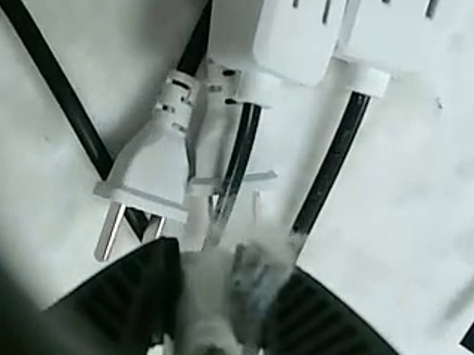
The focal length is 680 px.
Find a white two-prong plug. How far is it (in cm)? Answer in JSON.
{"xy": [230, 285], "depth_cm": 12.1}
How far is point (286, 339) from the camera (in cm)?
10.8
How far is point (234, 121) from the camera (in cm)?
17.7
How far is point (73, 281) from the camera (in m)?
0.188
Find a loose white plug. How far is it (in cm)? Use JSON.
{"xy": [148, 172], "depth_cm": 17.2}
